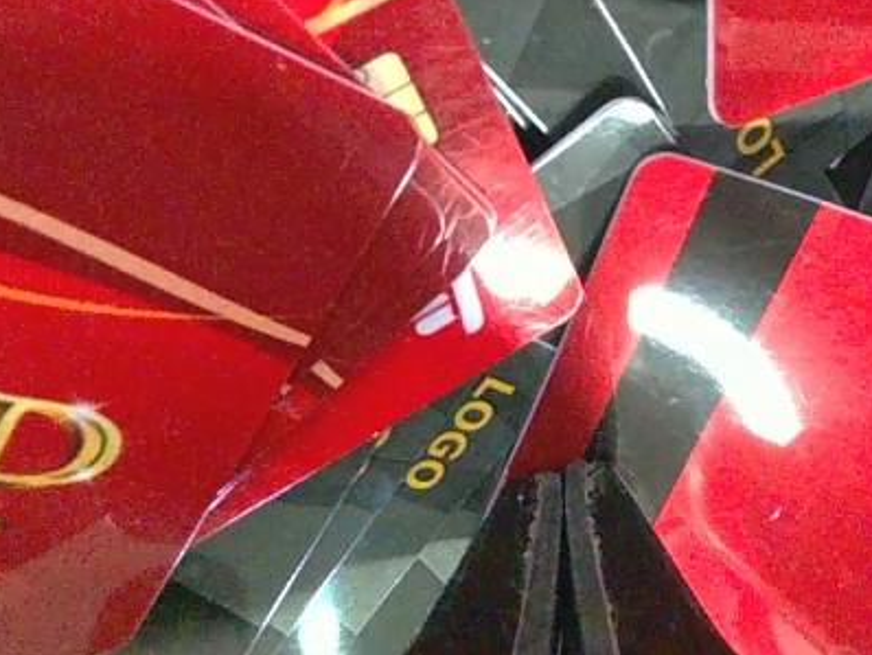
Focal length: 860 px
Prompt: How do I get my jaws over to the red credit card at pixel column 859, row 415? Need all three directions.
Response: Looks like 30 mm to the right, 15 mm up and 1 mm back.

